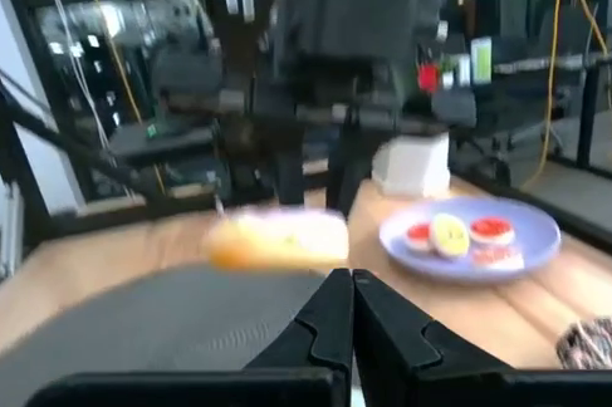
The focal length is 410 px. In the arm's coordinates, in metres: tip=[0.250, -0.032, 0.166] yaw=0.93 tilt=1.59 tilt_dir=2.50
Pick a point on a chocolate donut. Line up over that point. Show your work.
Chocolate donut: pixel (606, 343)
Where the gripper would land: below the image
Gap right in the image ≈ 0.167 m
Gap up in the image ≈ 0.137 m
Image right, in the arm's axes = (cos(yaw), sin(yaw)) = (cos(0.93), sin(0.93)) = (0.598, 0.802)
Image up, in the arm's axes = (-sin(yaw), cos(yaw)) = (-0.802, 0.598)
Move = gap right * image right + gap up * image up = 0.167 * (0.598, 0.802) + 0.137 * (-0.802, 0.598) = (-0.010, 0.216) m
Target = tip + move = (0.250, -0.032) + (-0.010, 0.216) = (0.240, 0.184) m
Length of the move = sqrt((-0.010)^2 + 0.216^2) = 0.216 m
Lined up before moving (within 0.02 m)? 0.216 >= 0.02, so no
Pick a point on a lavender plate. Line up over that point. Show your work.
Lavender plate: pixel (537, 243)
Where the gripper would land: below the image
Gap right in the image ≈ 0.209 m
Gap up in the image ≈ 0.314 m
Image right, in the arm's axes = (cos(yaw), sin(yaw)) = (cos(0.93), sin(0.93)) = (0.598, 0.802)
Image up, in the arm's axes = (-sin(yaw), cos(yaw)) = (-0.802, 0.598)
Move = gap right * image right + gap up * image up = 0.209 * (0.598, 0.802) + 0.314 * (-0.802, 0.598) = (-0.127, 0.355) m
Target = tip + move = (0.250, -0.032) + (-0.127, 0.355) = (0.123, 0.323) m
Length of the move = sqrt((-0.127)^2 + 0.355^2) = 0.377 m
Lined up before moving (within 0.02 m)? 0.377 >= 0.02, so no
